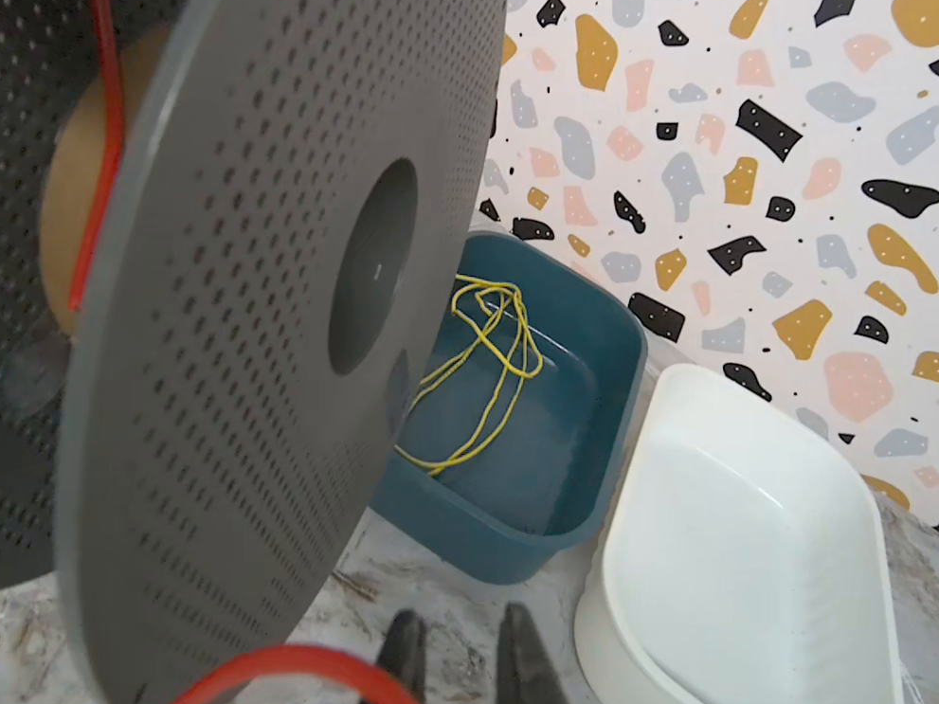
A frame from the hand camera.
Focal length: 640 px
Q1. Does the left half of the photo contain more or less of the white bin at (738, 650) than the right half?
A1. less

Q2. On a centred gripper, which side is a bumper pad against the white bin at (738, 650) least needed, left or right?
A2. left

